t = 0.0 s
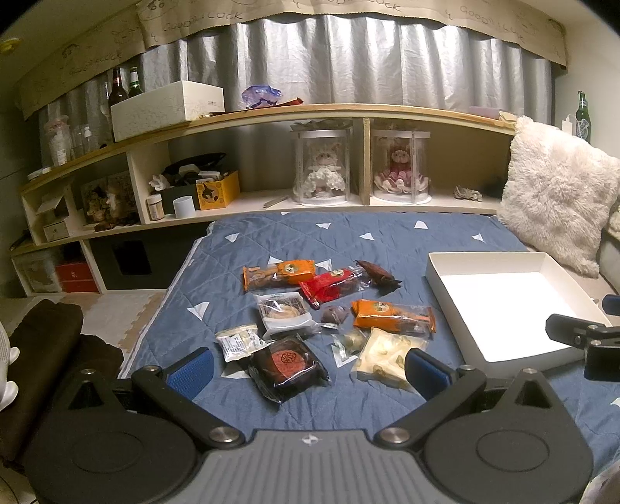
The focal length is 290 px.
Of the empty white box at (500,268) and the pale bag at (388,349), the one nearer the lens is the pale bag.
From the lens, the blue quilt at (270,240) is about 63.2 cm away.
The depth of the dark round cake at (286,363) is 33.4 cm.
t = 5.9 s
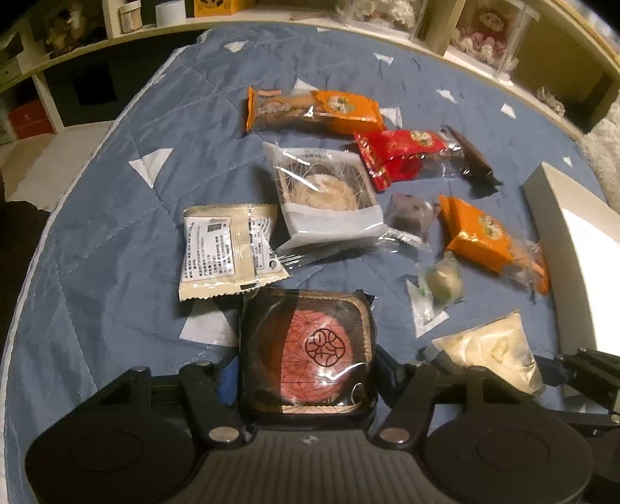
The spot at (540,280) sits 20.8 cm from the camera.
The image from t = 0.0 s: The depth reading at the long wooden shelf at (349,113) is 63.4 cm.
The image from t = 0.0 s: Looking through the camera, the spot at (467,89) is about 79.0 cm away.
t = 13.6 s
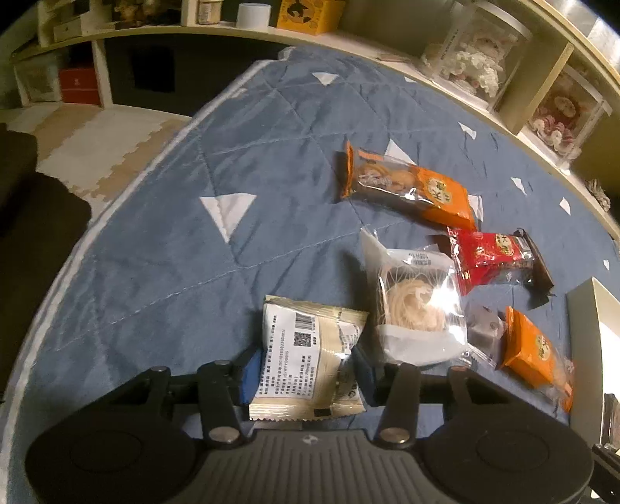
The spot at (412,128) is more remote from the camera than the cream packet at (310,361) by 15.6 cm.
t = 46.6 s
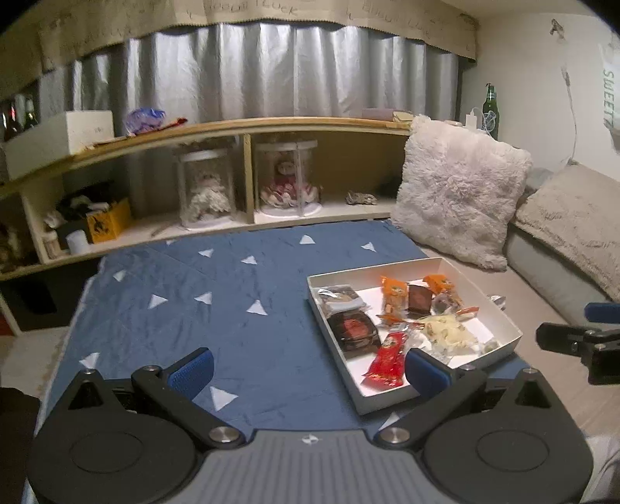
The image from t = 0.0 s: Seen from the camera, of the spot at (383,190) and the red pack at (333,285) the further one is the spot at (383,190).
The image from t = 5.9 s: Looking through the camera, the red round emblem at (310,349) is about 12.9 cm away.
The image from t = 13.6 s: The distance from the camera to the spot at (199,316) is 15.3 cm.
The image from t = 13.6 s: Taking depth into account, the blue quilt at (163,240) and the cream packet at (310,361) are 11.8 cm apart.
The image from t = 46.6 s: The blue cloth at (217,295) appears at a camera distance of 53.6 cm.
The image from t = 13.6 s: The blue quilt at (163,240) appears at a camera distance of 16.7 cm.
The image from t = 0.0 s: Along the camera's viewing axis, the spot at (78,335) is 47.7 cm out.
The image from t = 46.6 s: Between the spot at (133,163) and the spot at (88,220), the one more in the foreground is the spot at (88,220).
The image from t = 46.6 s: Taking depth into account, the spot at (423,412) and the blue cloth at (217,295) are 51.1 cm apart.
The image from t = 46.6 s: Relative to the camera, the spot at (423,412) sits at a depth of 6.9 cm.
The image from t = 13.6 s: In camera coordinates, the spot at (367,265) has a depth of 18.2 cm.
